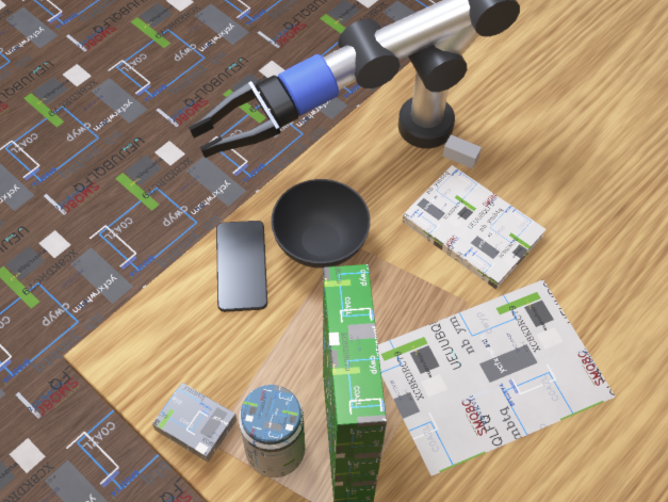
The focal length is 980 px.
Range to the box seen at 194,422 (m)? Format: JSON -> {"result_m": 1.36}
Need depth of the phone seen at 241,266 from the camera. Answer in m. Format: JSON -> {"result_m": 1.51}
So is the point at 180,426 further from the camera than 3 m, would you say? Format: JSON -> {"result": false}
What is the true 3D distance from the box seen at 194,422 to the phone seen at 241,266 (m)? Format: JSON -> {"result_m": 0.27}
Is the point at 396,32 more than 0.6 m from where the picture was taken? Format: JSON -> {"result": true}
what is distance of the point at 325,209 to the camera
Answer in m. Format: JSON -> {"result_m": 1.55}
